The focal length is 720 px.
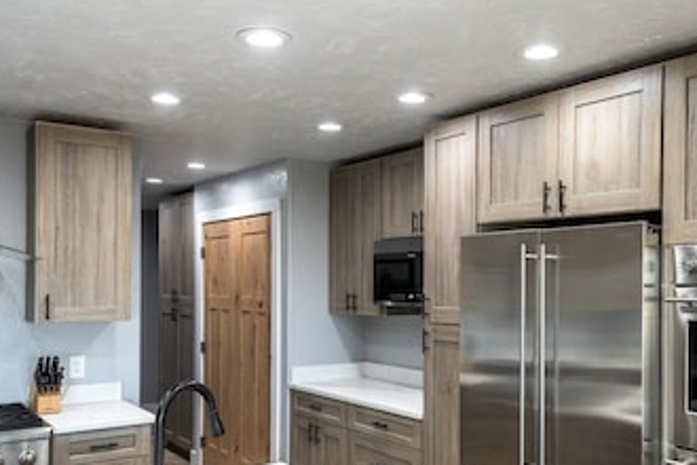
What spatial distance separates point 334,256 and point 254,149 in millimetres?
904

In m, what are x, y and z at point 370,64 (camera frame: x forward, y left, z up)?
(2.81, -0.09, 0.64)

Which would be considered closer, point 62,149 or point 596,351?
point 596,351

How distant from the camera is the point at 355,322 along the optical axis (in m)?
5.06

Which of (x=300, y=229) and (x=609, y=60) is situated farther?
(x=300, y=229)

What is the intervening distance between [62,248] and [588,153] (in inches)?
101

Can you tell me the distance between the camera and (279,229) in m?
4.91

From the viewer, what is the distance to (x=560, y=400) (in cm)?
280

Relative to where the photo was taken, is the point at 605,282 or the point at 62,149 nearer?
the point at 605,282

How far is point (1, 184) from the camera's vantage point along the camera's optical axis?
12.6 feet

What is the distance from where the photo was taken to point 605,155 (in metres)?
2.78

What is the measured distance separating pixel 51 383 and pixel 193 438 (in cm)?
234

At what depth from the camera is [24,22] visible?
240cm

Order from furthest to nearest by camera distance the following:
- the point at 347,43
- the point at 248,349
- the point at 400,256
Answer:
the point at 248,349, the point at 400,256, the point at 347,43

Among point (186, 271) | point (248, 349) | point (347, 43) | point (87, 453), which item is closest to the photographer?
point (347, 43)

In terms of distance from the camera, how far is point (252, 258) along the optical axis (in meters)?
5.21

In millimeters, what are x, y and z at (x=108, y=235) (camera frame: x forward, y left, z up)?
(3800, 1241, -23)

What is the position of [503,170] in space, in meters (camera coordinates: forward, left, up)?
(3.24, -0.70, 0.28)

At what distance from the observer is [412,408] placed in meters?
3.79

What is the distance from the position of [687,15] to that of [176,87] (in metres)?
2.00

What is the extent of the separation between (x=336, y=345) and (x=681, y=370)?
284cm

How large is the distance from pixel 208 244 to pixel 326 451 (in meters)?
2.22

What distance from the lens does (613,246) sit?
262 cm
